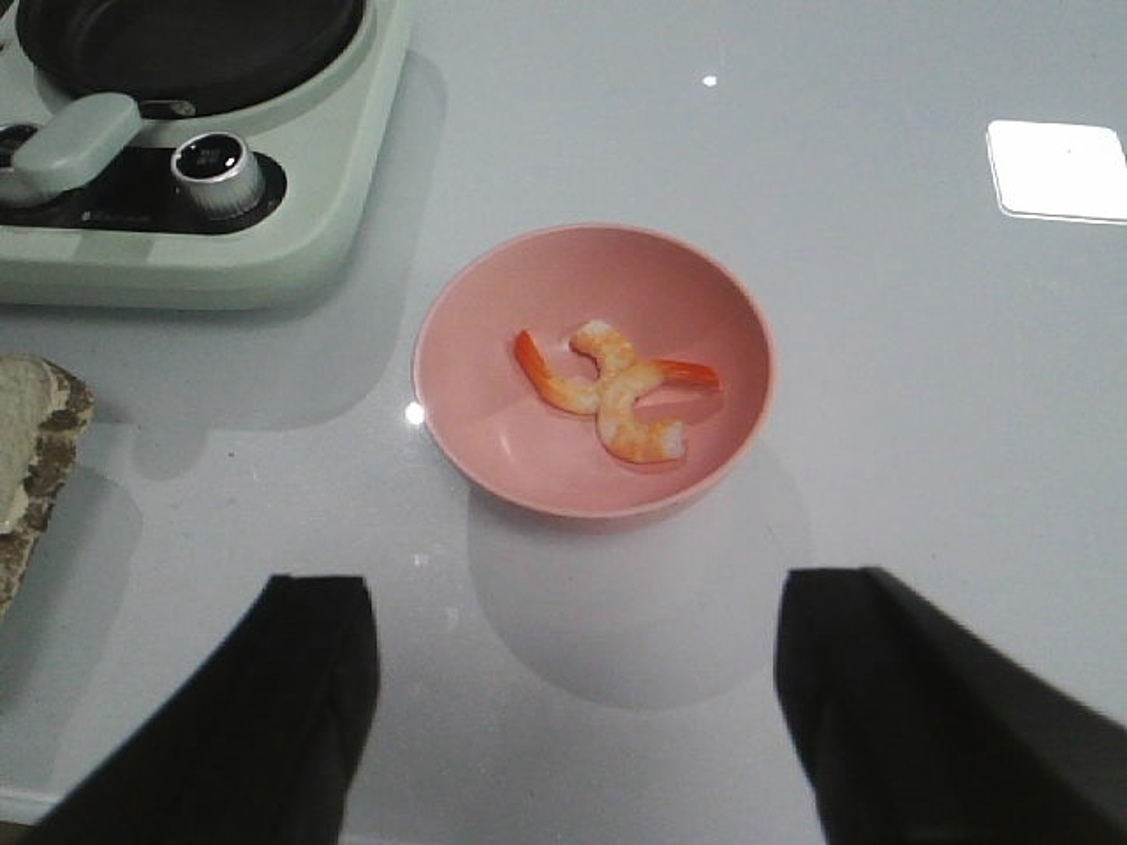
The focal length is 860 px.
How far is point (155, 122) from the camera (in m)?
0.40
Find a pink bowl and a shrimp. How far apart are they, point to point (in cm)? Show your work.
Pink bowl: pixel (537, 456), depth ≈ 35.7 cm
Shrimp: pixel (636, 440), depth ≈ 35.0 cm
Difference across the image ≈ 4.1 cm
Depth difference = 35.7 - 35.0 = 0.7 cm
Total distance = sqrt(difference across the image^2 + depth difference^2) = sqrt(4.1^2 + 0.7^2) = 4.2 cm
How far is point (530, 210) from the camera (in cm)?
44.9
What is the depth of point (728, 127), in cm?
47.8
